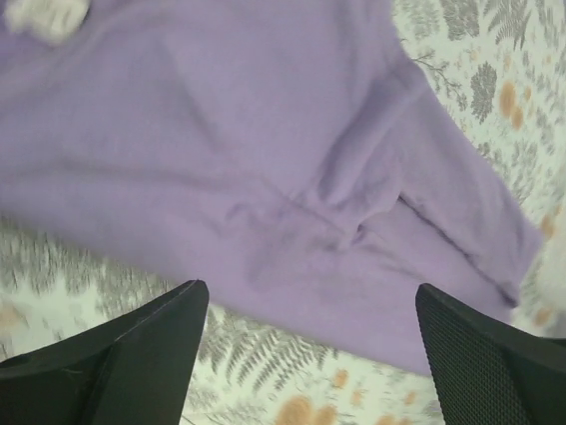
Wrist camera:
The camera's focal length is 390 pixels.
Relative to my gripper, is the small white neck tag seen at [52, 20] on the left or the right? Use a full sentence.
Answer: Compared with the jaws, the small white neck tag seen at [52, 20] is off to the left.
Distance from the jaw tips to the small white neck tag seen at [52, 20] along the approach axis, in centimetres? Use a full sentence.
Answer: In the pointing direction, the distance still to close between the jaws and the small white neck tag seen at [52, 20] is 10.5 cm.
